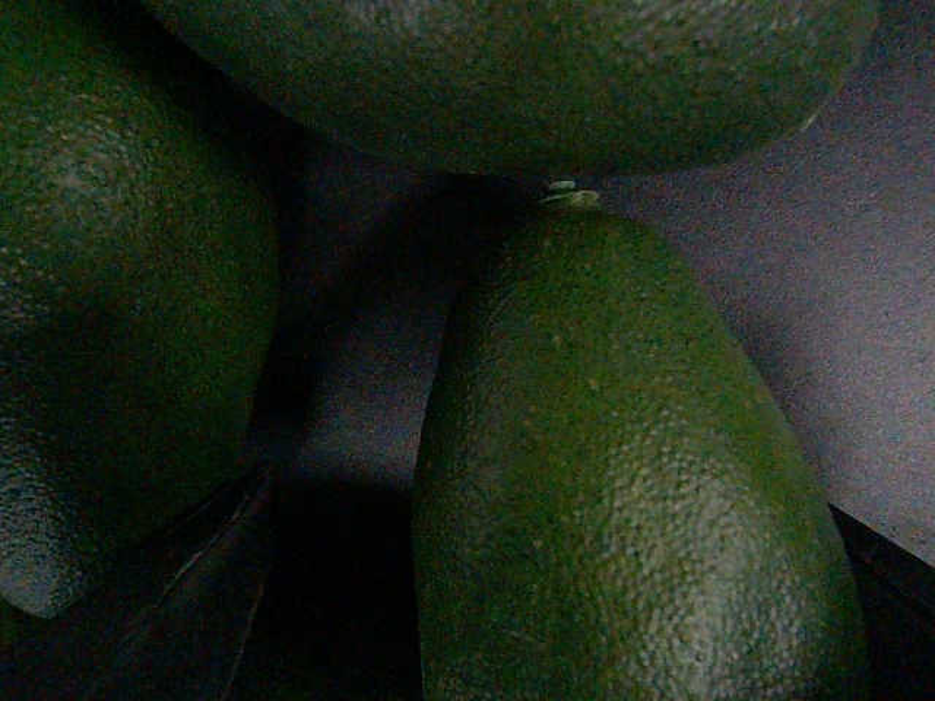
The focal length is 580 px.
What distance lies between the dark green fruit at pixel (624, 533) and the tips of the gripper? 42 millimetres
